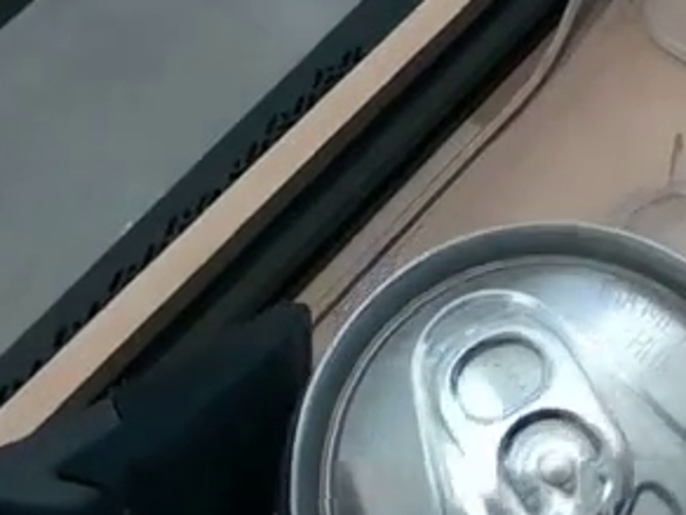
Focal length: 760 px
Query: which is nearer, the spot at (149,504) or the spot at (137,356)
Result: spot at (149,504)
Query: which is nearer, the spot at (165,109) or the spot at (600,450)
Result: spot at (600,450)
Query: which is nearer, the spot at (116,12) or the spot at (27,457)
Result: spot at (27,457)
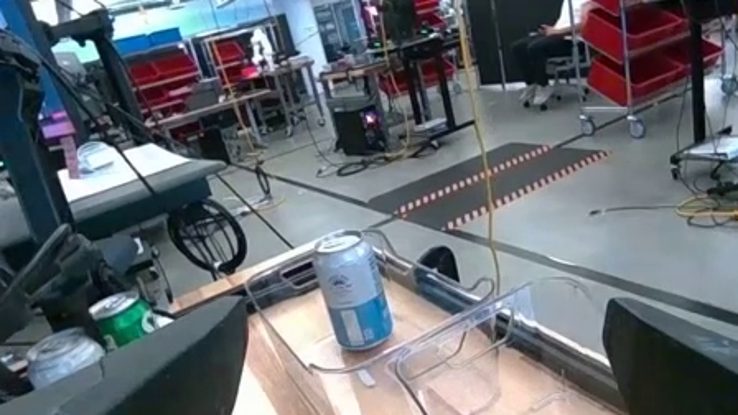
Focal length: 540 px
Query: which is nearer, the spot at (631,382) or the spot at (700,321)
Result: spot at (631,382)
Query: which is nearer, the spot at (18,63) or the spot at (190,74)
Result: spot at (18,63)
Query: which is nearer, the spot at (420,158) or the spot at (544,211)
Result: spot at (544,211)
